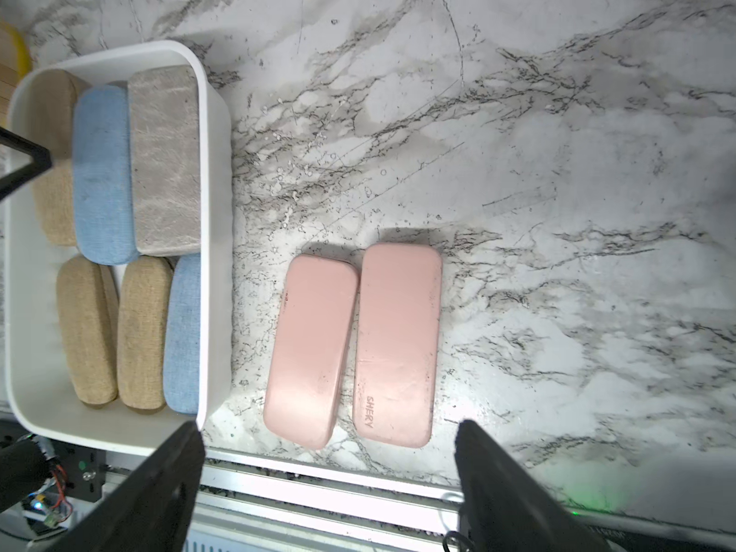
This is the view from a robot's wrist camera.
From the camera's viewpoint, the closer of the spot at (485, 479) and the spot at (10, 242) is the spot at (485, 479).
The direct distance between the spot at (174, 495) and the spot at (485, 479) works out to 8 centimetres.
In the comparison between the spot at (631, 503) and the spot at (174, 495), the closer to the camera is the spot at (174, 495).
The spot at (454, 71) is at a depth of 30 centimetres.
Of the spot at (1, 84) and the spot at (387, 408), the one farther from the camera is the spot at (1, 84).
